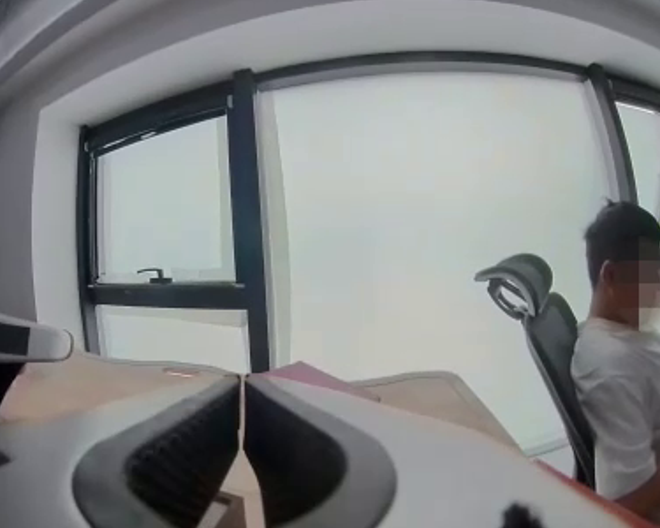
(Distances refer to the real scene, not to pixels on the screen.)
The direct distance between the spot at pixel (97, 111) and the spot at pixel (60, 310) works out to 100.8 centimetres.
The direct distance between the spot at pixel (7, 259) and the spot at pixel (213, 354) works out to 113.8 centimetres.
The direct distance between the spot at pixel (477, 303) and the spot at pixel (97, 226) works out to 175.2 centimetres.
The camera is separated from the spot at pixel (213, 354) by 102.8 centimetres.
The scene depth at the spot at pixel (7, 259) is 65.1 centimetres.
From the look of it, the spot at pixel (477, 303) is 104.6 centimetres from the camera.
